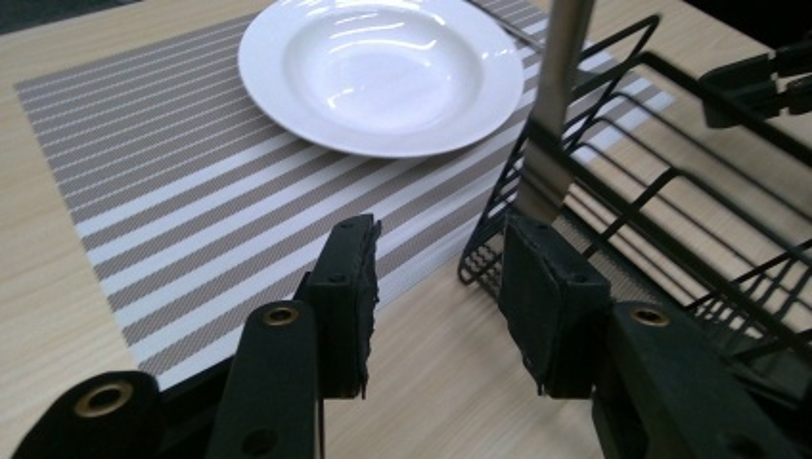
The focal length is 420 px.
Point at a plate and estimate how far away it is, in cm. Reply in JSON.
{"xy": [387, 77], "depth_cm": 33.7}
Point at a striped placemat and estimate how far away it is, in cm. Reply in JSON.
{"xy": [207, 197], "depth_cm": 26.7}
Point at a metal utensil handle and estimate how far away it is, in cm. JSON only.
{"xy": [544, 180], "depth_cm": 15.0}
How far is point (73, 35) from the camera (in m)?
0.34
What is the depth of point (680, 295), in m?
0.26
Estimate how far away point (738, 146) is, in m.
0.35
